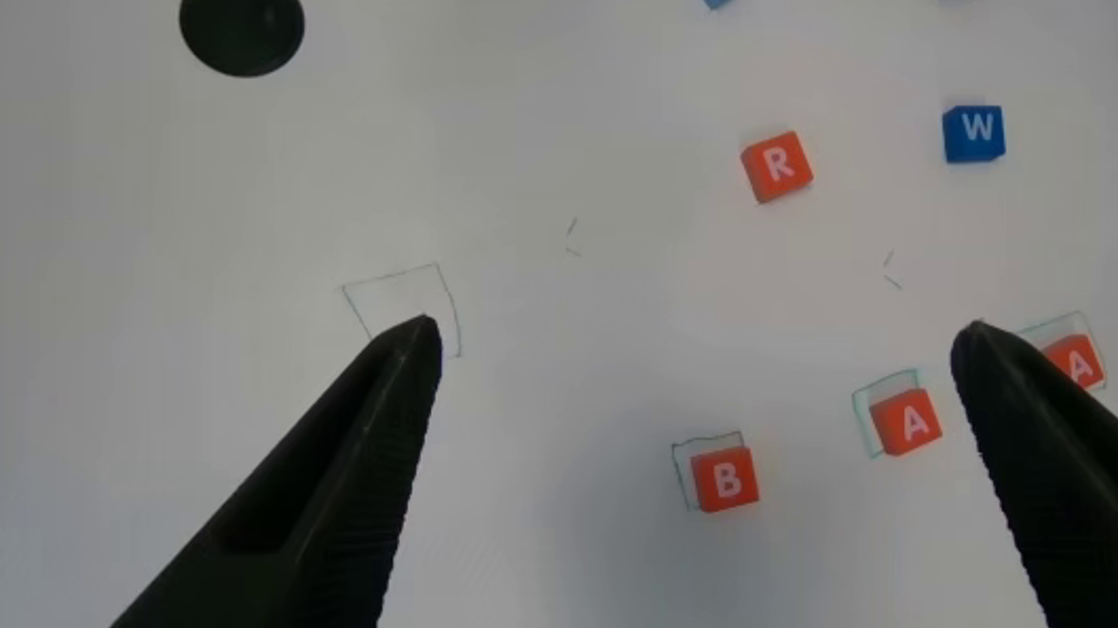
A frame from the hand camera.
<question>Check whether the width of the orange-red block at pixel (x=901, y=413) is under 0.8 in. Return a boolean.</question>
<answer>false</answer>
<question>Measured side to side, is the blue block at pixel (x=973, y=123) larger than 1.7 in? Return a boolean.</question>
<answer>false</answer>
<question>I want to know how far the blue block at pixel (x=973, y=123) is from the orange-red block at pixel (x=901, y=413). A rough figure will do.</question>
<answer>7 in</answer>
